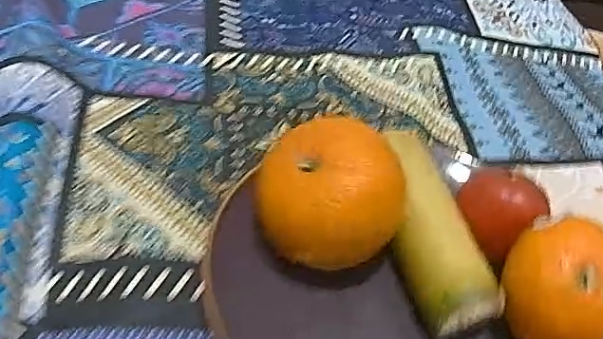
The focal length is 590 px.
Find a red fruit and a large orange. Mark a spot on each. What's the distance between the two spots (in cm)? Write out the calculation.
Red fruit: at (497, 200), depth ~ 25.2 cm
Large orange: at (328, 183), depth ~ 23.3 cm
Difference in the image plane ~ 8.6 cm
Depth difference = 25.2 - 23.3 = 1.9 cm
Distance = sqrt(difference in the image plane**2 + depth difference**2) = sqrt(8.6**2 + 1.9**2) = 8.8 cm
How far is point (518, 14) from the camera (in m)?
0.431
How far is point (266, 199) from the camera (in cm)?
24.5
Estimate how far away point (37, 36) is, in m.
0.325
